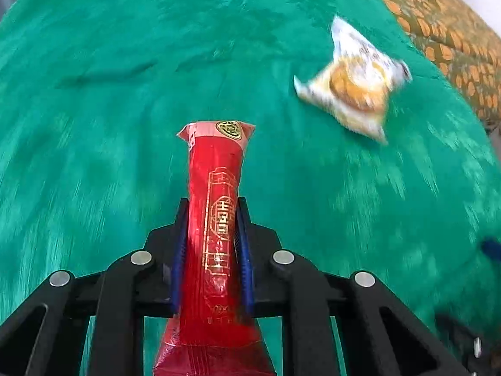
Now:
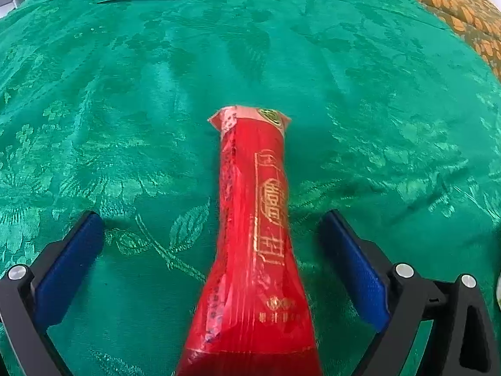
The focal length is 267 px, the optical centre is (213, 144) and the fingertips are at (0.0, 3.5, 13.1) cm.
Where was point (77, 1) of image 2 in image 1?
[30, 77]
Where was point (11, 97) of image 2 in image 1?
out of view
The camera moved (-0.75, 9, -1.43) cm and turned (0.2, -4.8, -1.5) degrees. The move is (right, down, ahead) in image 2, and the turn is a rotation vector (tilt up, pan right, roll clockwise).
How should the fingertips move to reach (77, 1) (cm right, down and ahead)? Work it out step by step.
In image 1: (30, 77)
Lens distortion: too large to triangulate
Depth by eye ≈ 23.9 cm
Right of the camera ≈ -15.1 cm
Down from the camera ≈ -15.9 cm
From the fingertips = (right, down, depth) - fingertips = (-15.1, -15.9, 23.9) - (0.0, 3.5, 13.1) = (-15.1, -19.4, 10.8) cm
Is that point where the fingertips would close? no
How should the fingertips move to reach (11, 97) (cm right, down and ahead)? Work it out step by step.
In image 1: out of view, so can't triangulate
Depth by eye ≈ 15.6 cm
Right of the camera ≈ -15.1 cm
Down from the camera ≈ -3.5 cm
From the fingertips = (right, down, depth) - fingertips = (-15.1, -3.5, 15.6) - (0.0, 3.5, 13.1) = (-15.1, -7.0, 2.5) cm
Is that point where the fingertips would close? no
